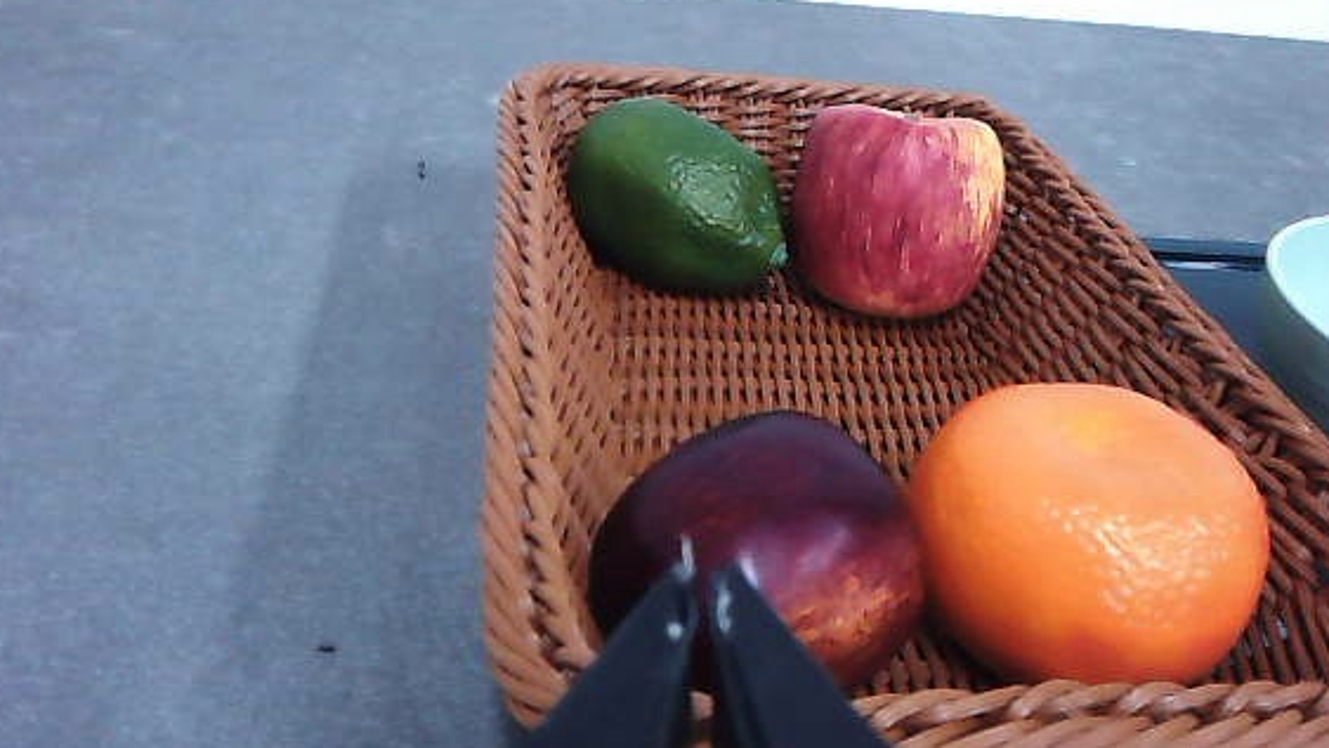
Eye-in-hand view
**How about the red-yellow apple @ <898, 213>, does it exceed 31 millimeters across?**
Yes

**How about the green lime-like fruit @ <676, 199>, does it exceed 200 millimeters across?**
No

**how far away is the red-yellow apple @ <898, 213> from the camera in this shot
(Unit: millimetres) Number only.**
336

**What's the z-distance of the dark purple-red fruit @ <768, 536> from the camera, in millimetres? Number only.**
200

